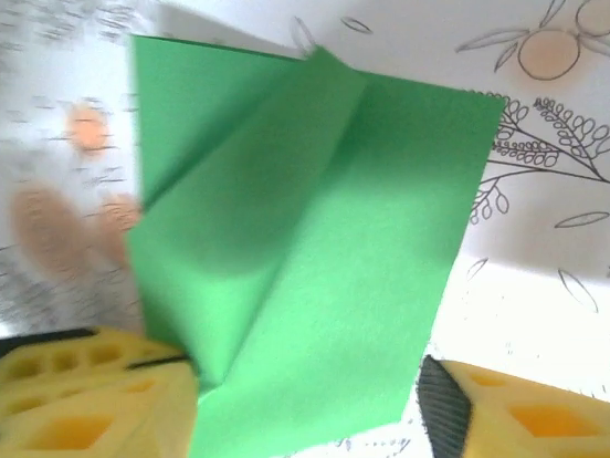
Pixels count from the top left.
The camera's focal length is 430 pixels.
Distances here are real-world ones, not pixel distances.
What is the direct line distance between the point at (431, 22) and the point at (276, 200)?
My estimate is 0.058 m.
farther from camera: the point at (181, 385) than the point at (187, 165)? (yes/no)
No.
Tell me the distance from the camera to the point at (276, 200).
About 0.119 m.
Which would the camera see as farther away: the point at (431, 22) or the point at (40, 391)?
The farther one is the point at (40, 391).
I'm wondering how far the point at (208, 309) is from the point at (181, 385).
The distance is about 0.062 m.
